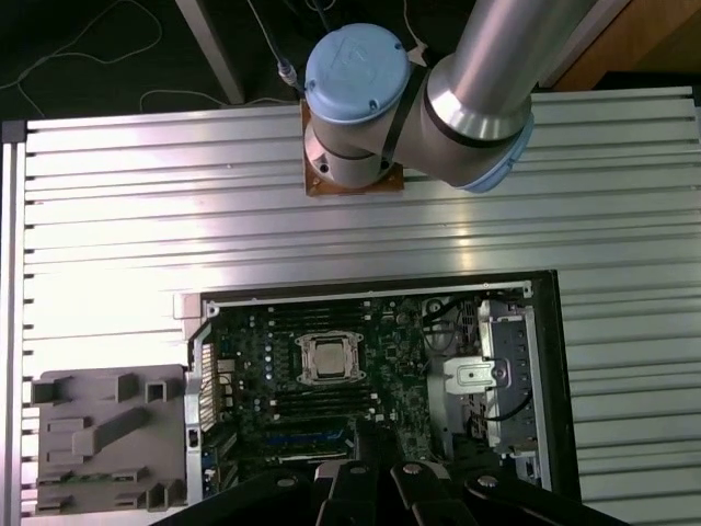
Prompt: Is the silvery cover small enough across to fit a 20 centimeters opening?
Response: yes

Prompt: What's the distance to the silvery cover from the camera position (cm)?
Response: about 64.7 centimeters

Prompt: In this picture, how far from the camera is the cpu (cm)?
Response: about 64.6 centimeters

